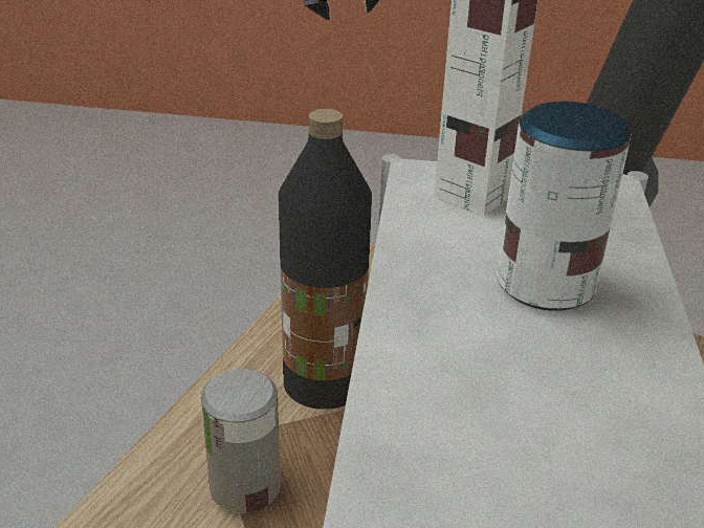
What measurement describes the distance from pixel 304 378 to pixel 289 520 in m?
0.155

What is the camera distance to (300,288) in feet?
2.632

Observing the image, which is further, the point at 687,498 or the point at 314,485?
the point at 314,485

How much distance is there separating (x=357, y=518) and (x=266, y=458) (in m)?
0.333

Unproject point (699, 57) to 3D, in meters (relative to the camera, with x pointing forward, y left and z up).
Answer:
(0.754, -0.305, 0.182)

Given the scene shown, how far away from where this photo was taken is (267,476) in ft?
2.441

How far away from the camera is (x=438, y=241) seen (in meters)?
0.627

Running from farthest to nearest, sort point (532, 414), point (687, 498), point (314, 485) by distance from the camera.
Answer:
point (314, 485), point (532, 414), point (687, 498)

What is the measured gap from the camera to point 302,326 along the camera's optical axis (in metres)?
0.826

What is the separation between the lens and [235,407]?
0.702 metres

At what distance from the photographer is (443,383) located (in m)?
0.495

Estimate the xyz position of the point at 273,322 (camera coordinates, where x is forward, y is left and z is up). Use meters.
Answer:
(1.002, 0.093, -0.070)

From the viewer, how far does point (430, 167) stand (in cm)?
72.8

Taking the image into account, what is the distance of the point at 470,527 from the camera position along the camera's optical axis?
0.408 m

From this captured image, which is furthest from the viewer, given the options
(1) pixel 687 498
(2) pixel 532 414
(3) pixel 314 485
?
(3) pixel 314 485

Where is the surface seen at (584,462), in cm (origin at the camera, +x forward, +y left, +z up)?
(44.6, -12.1, -10.4)

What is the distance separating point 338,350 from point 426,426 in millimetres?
379

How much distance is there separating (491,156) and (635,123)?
234mm

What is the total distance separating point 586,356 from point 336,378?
0.380m

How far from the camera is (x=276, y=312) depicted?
1.018 m

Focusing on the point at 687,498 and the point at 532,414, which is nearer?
the point at 687,498

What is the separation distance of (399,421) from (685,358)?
0.611 feet
